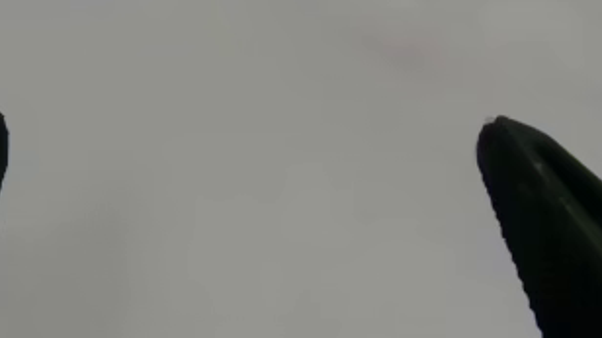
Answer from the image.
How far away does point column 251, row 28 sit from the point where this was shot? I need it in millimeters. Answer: approx. 416 mm
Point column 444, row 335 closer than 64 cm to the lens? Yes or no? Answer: yes
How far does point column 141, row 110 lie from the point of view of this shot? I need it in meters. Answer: approx. 0.345 m
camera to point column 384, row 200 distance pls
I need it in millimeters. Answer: approx. 318 mm
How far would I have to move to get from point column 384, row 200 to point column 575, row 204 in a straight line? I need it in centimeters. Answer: approx. 21.7 cm
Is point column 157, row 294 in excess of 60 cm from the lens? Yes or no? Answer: no
